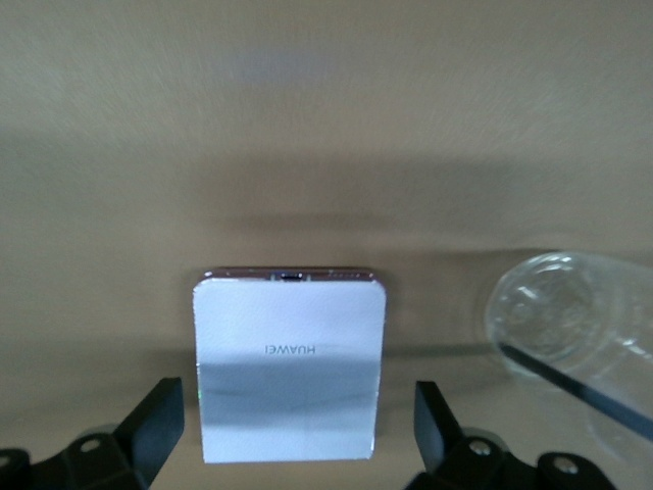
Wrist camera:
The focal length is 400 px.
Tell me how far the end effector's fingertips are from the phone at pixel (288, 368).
1.2 cm.
